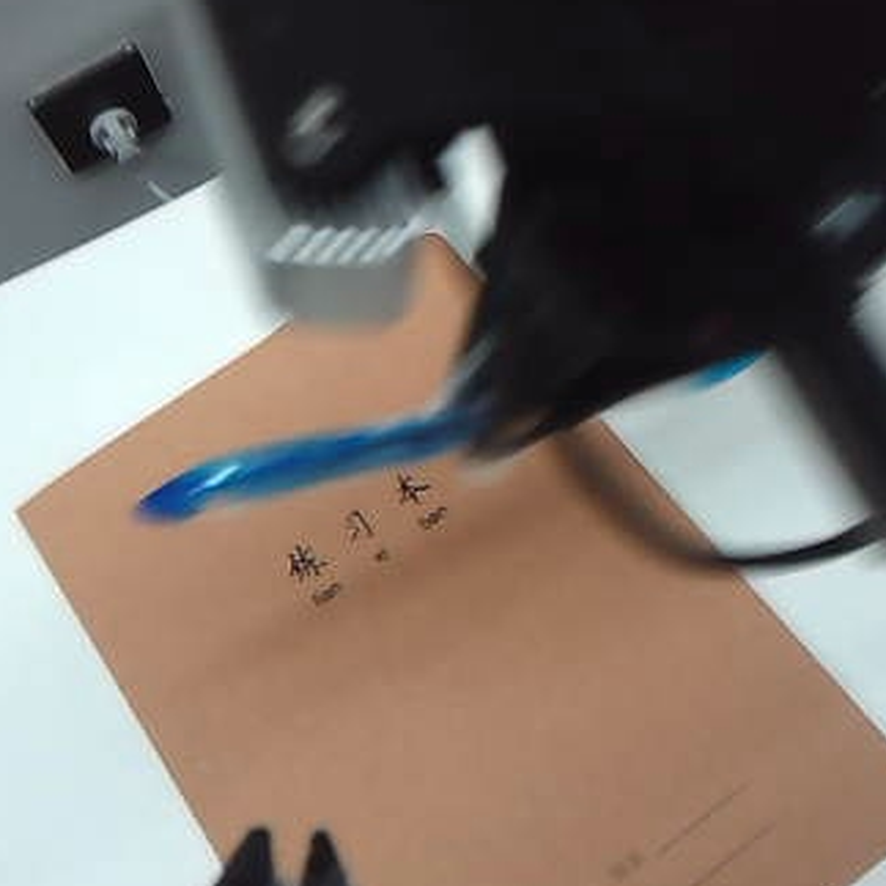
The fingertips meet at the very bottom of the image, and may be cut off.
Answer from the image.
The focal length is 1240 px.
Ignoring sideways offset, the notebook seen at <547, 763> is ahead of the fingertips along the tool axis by 208 mm.
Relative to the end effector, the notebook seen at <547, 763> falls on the right.
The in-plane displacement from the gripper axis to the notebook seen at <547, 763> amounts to 50 mm to the right and 203 mm down.
